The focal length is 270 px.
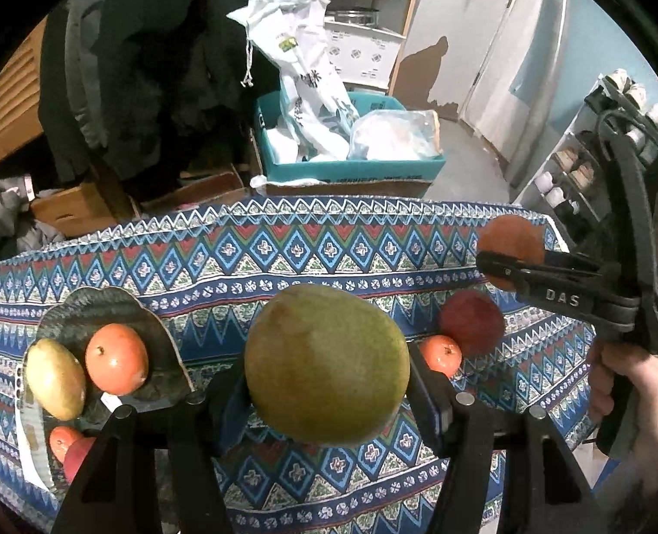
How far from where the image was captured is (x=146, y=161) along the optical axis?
371mm

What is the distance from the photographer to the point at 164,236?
254 mm

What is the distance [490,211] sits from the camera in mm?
364

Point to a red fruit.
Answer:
(77, 458)

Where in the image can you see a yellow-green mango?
(56, 385)

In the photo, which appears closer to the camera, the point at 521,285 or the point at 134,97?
the point at 521,285

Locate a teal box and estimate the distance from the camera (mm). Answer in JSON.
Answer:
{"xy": [352, 168], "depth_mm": 419}

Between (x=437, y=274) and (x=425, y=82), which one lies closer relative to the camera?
(x=437, y=274)

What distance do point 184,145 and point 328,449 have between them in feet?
1.985

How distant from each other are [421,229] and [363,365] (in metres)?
0.275

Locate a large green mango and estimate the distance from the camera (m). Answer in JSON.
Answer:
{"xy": [325, 356], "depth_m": 0.073}

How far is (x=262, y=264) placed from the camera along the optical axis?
24.8 centimetres

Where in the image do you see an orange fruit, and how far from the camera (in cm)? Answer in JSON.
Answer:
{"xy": [116, 359], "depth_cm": 15.3}

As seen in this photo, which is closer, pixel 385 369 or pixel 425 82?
pixel 385 369

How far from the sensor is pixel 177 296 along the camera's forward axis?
0.231 meters

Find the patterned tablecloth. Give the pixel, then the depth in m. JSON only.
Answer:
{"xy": [286, 253], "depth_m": 0.267}

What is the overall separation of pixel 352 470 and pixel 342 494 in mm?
23

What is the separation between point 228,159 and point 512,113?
5.316 ft

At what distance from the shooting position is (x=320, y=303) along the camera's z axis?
8.5 cm

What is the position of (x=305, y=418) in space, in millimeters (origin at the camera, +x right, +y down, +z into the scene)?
(-7, 46, 71)

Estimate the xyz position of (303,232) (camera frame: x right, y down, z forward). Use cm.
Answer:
(-2.7, -3.6, 28.0)

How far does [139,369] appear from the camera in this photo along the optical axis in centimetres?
16.7

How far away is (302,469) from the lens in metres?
0.161
